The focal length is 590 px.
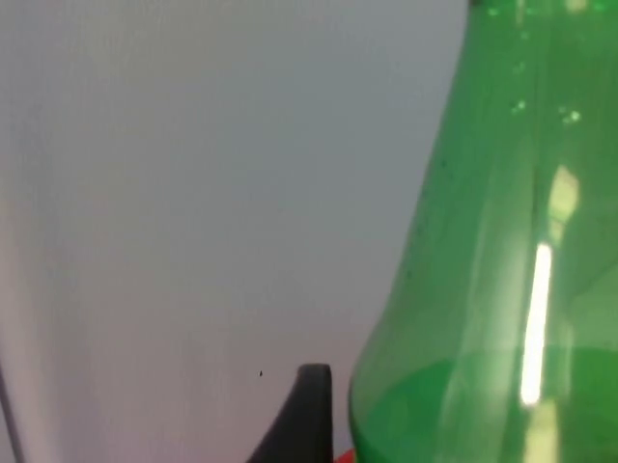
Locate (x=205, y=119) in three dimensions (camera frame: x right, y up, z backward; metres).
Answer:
(-0.043, 0.049, -0.237)

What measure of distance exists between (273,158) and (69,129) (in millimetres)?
94

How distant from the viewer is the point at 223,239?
256 millimetres

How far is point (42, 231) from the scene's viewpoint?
199 mm

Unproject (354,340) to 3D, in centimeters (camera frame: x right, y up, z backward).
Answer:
(2.4, -5.8, -34.4)

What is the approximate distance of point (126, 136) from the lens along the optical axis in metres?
0.214

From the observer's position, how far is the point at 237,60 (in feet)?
0.798

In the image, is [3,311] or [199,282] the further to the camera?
[199,282]

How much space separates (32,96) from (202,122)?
66mm

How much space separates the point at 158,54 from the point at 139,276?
3.28 inches

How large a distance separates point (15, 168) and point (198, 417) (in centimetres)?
13.4

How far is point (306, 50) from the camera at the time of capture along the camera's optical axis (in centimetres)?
27.1

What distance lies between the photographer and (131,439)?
0.791 ft

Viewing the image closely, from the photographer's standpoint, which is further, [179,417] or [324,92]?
[324,92]

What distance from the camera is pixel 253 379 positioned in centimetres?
28.7

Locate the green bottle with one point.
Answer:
[492,270]

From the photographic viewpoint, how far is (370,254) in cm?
33.8

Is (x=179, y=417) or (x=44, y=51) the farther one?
(x=179, y=417)
